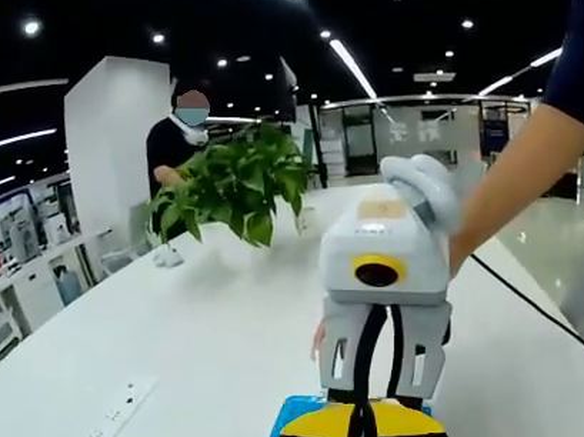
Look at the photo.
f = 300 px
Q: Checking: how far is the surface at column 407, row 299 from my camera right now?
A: 16.9 cm
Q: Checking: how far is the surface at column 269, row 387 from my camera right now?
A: 30.7 cm
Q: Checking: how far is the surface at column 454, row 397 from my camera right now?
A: 22.6 cm
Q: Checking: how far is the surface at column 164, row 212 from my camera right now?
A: 61.2 cm
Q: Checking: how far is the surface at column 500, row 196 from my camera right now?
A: 24.1 cm
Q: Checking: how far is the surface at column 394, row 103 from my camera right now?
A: 529.9 cm
